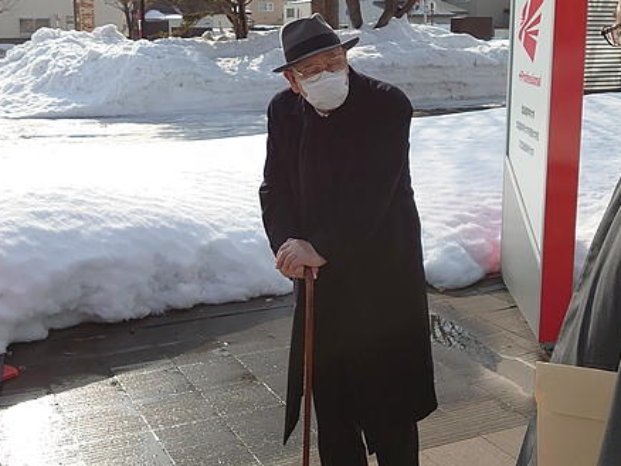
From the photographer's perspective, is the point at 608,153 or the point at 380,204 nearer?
the point at 380,204

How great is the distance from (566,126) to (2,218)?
3681mm

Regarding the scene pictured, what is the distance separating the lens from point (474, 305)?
593cm

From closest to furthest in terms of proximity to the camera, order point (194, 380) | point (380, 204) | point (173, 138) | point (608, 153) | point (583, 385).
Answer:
point (583, 385), point (380, 204), point (194, 380), point (608, 153), point (173, 138)

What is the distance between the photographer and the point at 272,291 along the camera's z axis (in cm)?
616

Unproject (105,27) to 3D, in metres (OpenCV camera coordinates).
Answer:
(-6.25, -6.27, 25.38)

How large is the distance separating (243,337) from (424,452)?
1.75 metres

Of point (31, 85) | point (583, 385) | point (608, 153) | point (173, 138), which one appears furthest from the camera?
point (31, 85)

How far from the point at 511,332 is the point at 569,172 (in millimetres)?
1207

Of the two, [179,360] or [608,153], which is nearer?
[179,360]

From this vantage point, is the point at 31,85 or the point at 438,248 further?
the point at 31,85

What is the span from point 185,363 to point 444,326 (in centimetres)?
173

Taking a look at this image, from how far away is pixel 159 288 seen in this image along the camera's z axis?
5.87 metres

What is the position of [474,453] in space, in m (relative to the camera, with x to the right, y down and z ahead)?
(0.74, 1.00, 3.88)

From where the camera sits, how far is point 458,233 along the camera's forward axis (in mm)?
6808

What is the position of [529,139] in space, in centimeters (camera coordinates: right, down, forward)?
(137, -59, 526)

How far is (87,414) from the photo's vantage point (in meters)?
4.32

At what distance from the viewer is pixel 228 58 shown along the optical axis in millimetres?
22526

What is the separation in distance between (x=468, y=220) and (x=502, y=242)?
76 centimetres

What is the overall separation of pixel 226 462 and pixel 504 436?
1312 mm

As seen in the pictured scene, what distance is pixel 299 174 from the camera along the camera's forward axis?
331 centimetres

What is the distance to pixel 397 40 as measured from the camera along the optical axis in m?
23.3

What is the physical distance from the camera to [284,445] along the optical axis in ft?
12.7
